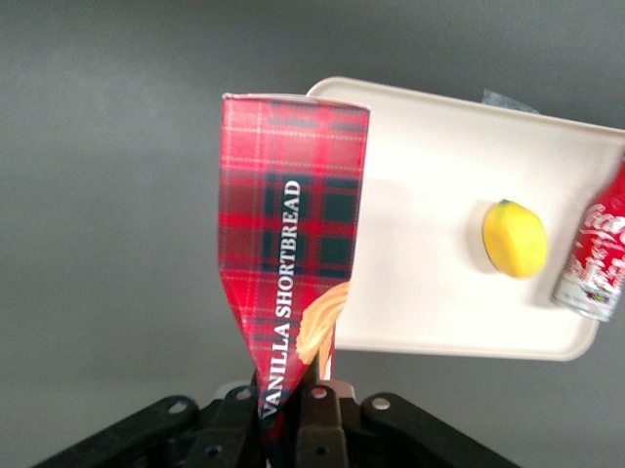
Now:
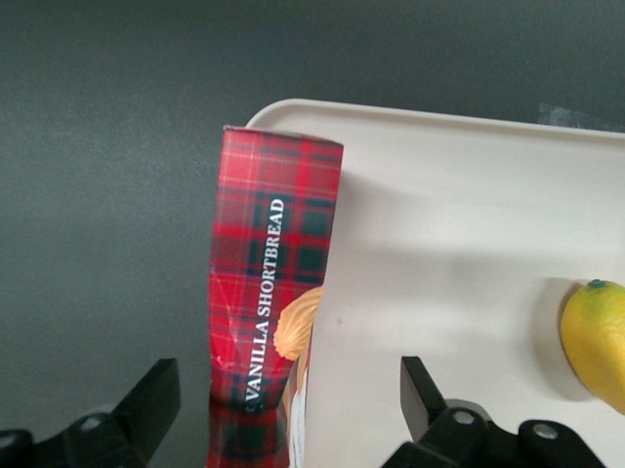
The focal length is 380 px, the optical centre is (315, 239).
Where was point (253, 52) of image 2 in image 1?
[309, 43]
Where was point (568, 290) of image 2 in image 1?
[489, 207]
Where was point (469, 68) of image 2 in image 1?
[443, 64]
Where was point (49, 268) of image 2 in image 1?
[172, 180]
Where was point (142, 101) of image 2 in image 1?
[236, 72]
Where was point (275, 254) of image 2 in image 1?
moved
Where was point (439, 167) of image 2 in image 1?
[420, 127]
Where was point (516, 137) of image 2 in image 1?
[468, 111]
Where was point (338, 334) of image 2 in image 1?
hidden
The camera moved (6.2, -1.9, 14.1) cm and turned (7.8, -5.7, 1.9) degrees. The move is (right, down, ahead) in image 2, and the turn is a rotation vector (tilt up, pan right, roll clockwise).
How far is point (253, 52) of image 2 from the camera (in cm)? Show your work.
In image 1: (309, 43)
Lens distortion: small
Corrected for the turn = (309, 43) rotated by (-7.8, 5.7, -1.9) degrees = (341, 104)
Parallax in x = 341 − 253 = 88 px
Pixels from centre = 341 − 315 = 26 px
Depth = (focal length × move right − pixels from centre × move ahead) ÷ parallax = (380 × 6.2 − 26 × 14.1) ÷ 88 = (2356 − 366.6) ÷ 88 = 1989.4 ÷ 88 = 22.6 cm
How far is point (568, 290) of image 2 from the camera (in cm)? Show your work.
In image 1: (489, 207)
Lens distortion: small
Corrected for the turn = (489, 207) rotated by (-7.8, 5.7, -1.9) degrees = (536, 252)
Parallax in y = 252 − 290 = -38 px
Pixels from centre = 252 − 239 = 13 px
Depth = (focal length × move down − pixels from centre × move ahead) ÷ parallax = (380 × (-1.9) − 13 × 14.1) ÷ (-38) = (-722 − 183.3) ÷ (-38) = -905.3 ÷ (-38) = 23.8 cm
